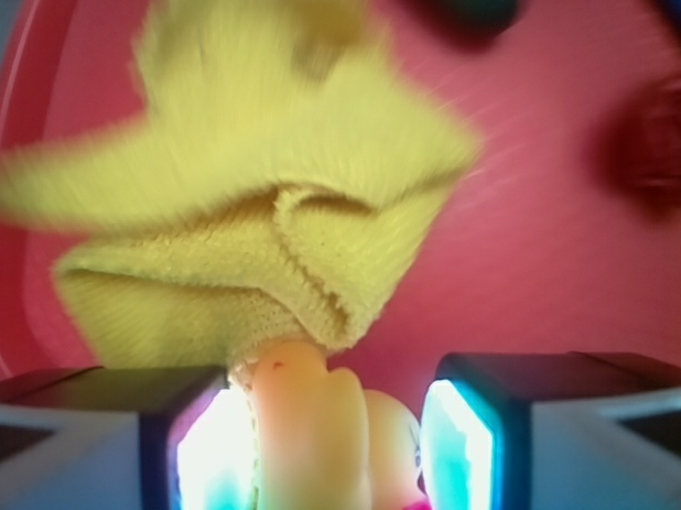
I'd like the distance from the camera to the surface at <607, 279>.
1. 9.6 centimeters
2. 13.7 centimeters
2
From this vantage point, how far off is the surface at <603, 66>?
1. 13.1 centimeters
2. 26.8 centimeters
1
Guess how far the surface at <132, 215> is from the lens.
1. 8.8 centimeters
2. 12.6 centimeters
2
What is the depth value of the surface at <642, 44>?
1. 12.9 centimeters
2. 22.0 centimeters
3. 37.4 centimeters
1
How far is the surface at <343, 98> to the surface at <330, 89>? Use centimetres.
0.6 centimeters
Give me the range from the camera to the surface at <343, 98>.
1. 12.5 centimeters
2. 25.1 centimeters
1
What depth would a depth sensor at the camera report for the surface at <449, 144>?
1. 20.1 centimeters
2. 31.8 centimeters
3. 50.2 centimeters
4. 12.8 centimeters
4
